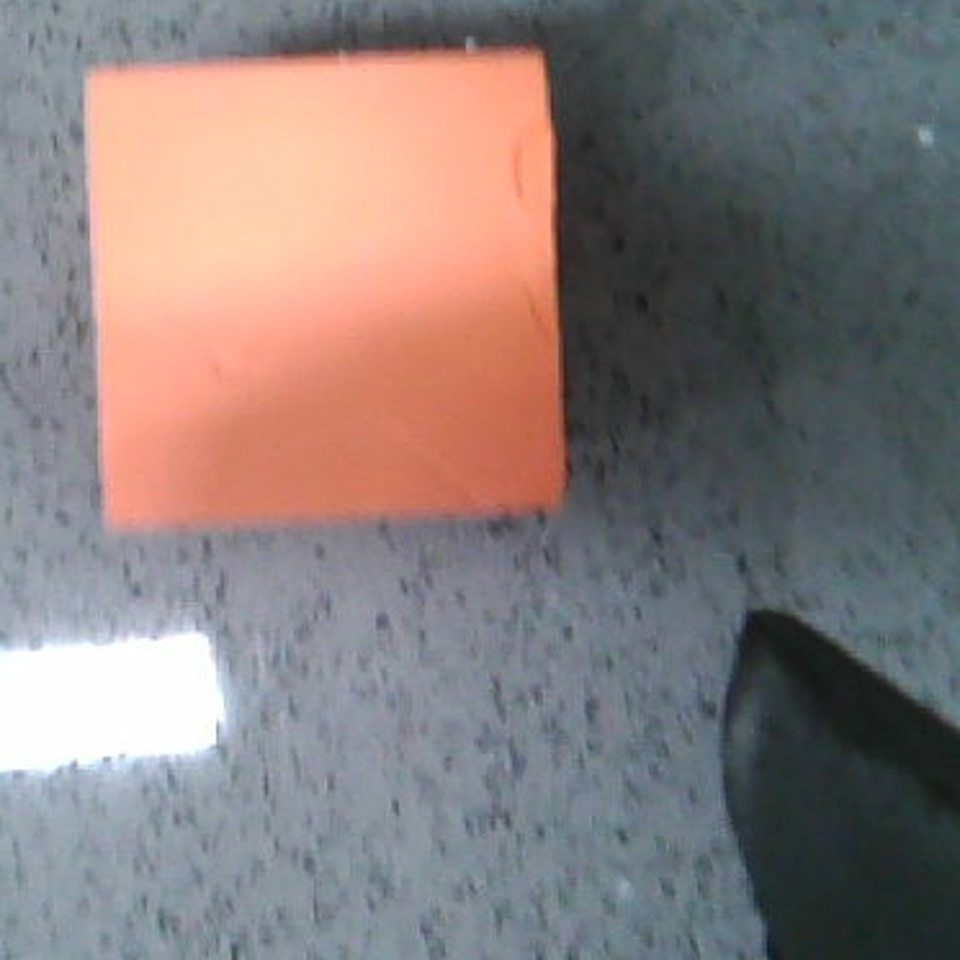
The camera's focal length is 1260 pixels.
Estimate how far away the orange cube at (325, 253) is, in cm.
16.4
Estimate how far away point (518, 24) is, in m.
0.225
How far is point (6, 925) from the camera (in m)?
0.221
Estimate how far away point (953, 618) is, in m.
0.226
